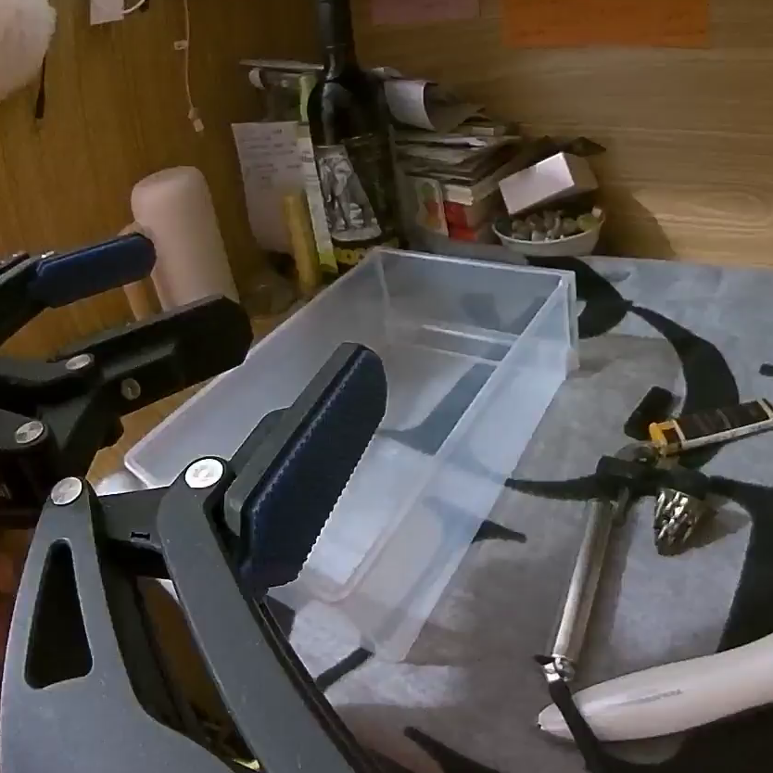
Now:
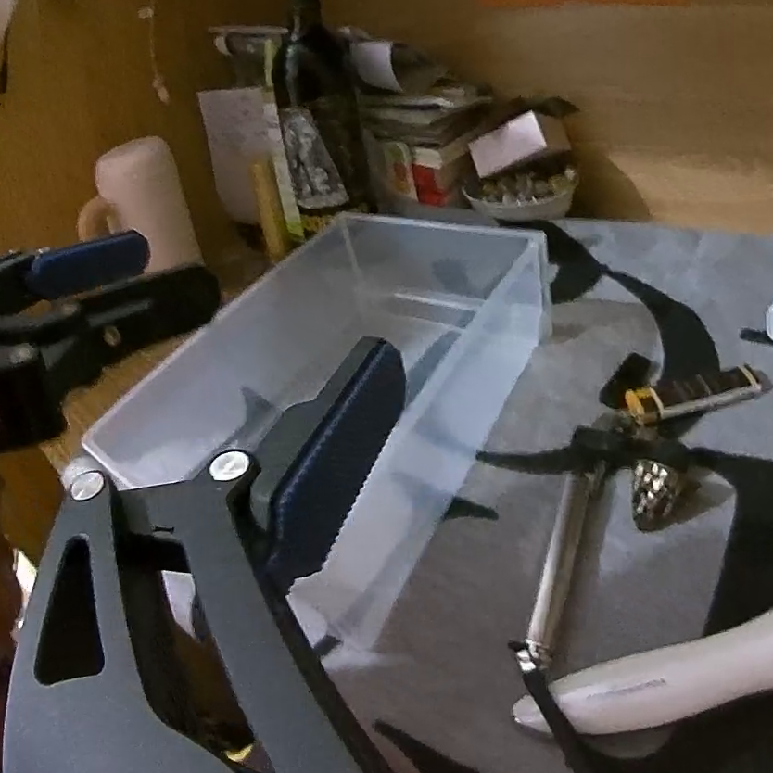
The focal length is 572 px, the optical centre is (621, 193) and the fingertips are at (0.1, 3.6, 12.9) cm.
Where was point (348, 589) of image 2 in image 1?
[380, 606]
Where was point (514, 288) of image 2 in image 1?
[544, 324]
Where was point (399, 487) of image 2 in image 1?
[432, 512]
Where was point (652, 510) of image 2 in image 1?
[673, 535]
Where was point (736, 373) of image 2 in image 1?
[754, 406]
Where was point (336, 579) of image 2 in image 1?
[369, 596]
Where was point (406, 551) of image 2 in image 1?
[437, 572]
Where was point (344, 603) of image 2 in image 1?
[377, 618]
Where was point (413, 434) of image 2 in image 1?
[448, 462]
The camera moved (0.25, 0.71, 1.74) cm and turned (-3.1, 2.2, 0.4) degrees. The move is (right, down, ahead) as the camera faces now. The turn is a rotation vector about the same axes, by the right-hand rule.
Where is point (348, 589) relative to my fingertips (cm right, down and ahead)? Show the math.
In image 1: (380, 606)
Lens distortion: too large to triangulate
Estimated depth ≈ 16.3 cm
Right of the camera ≈ -10.6 cm
Down from the camera ≈ 15.3 cm
Offset = (right, down, depth) − fingertips = (-10.6, 15.3, 16.3) − (0.1, 3.6, 12.9) = (-10.7, 11.7, 3.4) cm
Would the fingertips close on that exact spot? no
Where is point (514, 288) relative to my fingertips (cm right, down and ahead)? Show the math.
In image 1: (544, 324)
Lens distortion: small
With the camera's turn undone = (544, 324) rotated by (3.1, -2.2, -0.4) degrees = (523, 293)
Shift in x = 523 − 514 = 9 px, too small to triangulate
Estimated depth ≈ 32.4 cm
Right of the camera ≈ -6.2 cm
Down from the camera ≈ 5.5 cm
Offset = (right, down, depth) − fingertips = (-6.2, 5.5, 32.4) − (0.1, 3.6, 12.9) = (-6.3, 1.9, 19.5) cm
Would the fingertips close on that exact spot? no
